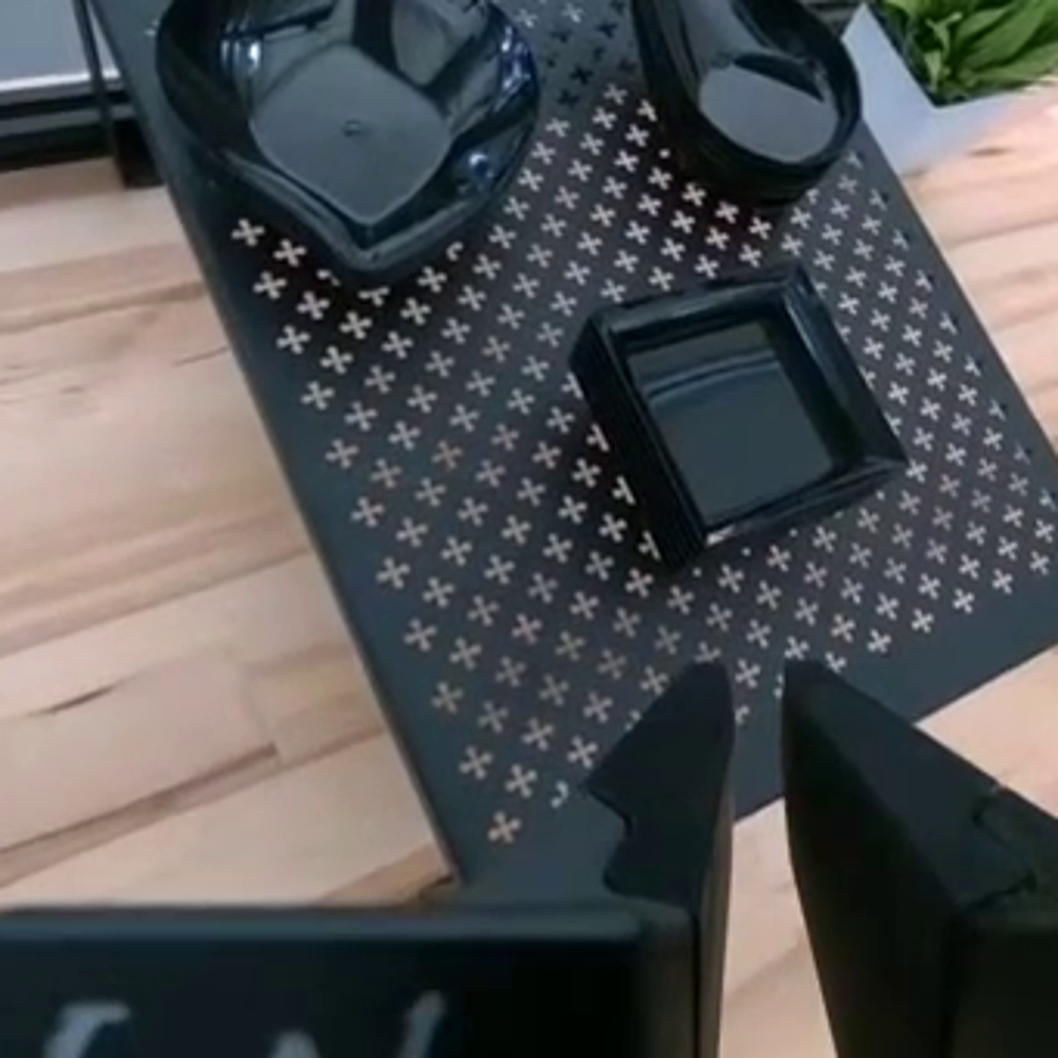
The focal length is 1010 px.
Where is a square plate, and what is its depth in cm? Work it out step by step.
Pixel: (733, 404)
Opposite edges: (682, 293), (792, 526)
Size in pixels = √((792 - 682)² + (526 - 293)²) = 258 px
True size ≈ 6.5 cm
Depth = focal length · true size / size in pixels = 1010 · 6.5 / 258 = 25.4 cm
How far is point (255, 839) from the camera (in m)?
0.328
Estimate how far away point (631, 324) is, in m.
0.242
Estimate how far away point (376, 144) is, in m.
0.259
